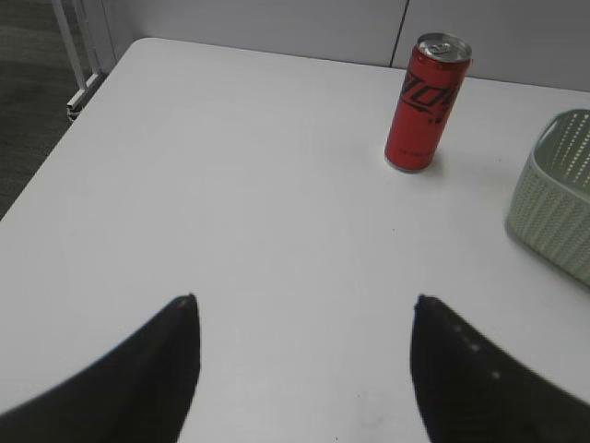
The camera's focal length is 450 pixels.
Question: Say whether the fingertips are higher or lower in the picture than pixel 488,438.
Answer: higher

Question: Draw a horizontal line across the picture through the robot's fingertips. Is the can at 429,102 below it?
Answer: no

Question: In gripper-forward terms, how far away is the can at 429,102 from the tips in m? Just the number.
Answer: 0.369

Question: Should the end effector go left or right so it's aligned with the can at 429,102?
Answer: right

